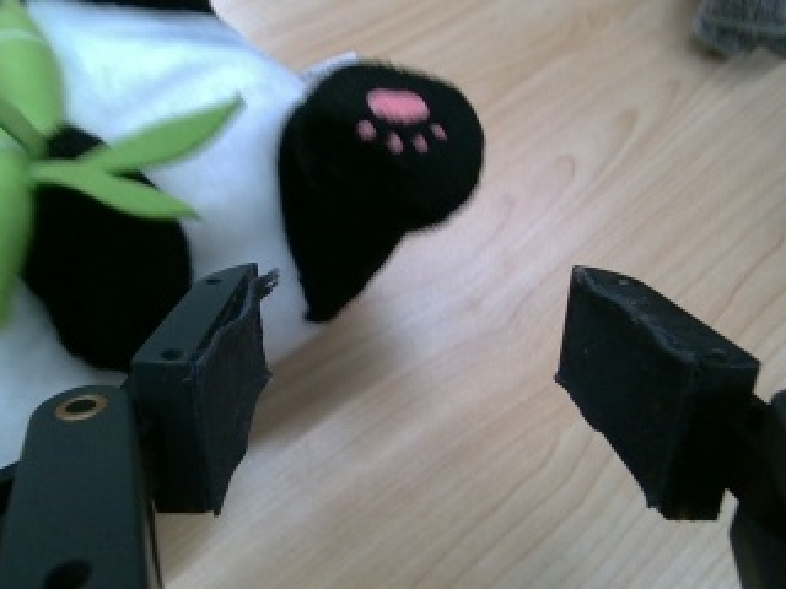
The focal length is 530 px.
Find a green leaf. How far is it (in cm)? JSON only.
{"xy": [155, 146], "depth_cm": 11.2}
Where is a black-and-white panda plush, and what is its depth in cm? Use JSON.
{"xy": [337, 168], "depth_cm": 13.8}
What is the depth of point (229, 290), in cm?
9.1
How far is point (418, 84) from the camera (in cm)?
14.2
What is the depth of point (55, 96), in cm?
13.2
